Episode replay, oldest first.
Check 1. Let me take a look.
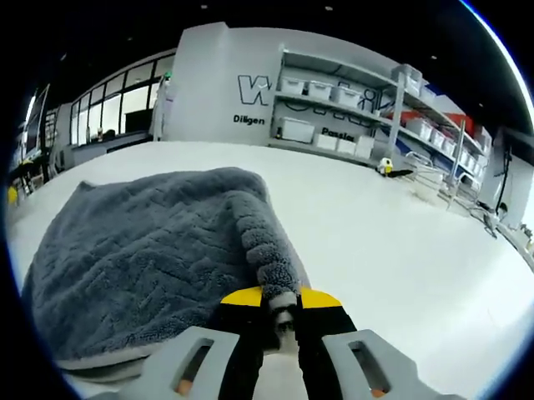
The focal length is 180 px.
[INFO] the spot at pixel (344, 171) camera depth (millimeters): 619
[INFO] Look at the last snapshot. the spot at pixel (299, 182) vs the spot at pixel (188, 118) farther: spot at pixel (188, 118)
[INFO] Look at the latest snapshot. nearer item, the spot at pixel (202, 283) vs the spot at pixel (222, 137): spot at pixel (202, 283)
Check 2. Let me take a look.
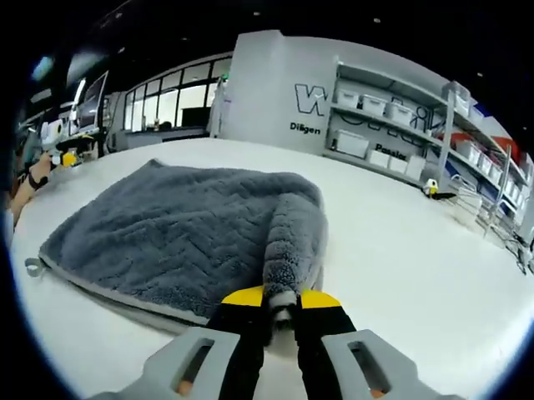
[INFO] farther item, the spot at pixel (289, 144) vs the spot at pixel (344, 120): spot at pixel (289, 144)
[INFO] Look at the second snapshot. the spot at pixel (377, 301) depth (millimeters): 124
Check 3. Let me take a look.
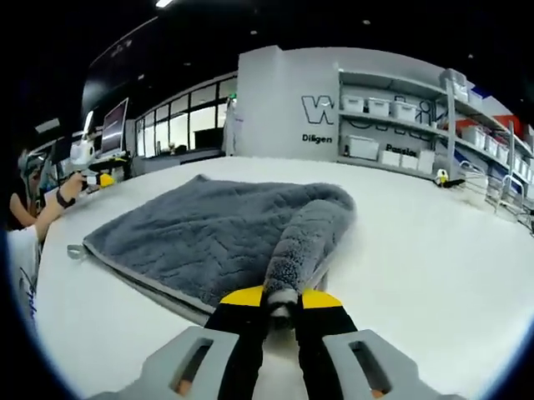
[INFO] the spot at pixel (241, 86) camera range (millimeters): 2444
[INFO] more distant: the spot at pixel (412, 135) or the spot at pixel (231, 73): spot at pixel (231, 73)
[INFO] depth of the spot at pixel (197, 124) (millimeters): 3785
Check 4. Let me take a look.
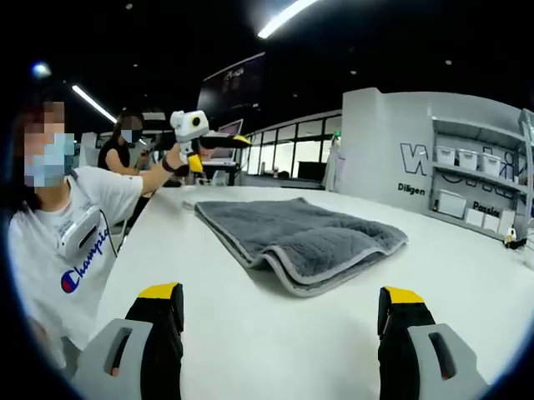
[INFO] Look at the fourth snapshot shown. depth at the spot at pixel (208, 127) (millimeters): 373
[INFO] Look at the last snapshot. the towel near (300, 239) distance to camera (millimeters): 181
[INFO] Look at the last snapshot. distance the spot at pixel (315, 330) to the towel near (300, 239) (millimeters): 96
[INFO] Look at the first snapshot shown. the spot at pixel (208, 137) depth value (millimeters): 2374
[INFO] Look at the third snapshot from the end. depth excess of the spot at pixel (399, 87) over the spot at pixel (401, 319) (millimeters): 1275
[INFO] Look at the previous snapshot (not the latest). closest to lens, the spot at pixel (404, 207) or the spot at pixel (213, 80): spot at pixel (404, 207)
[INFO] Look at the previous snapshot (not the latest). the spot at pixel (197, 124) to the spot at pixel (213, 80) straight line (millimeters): 1216
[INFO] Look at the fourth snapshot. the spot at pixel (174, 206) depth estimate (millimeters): 414
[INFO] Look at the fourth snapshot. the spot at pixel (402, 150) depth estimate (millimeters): 2118
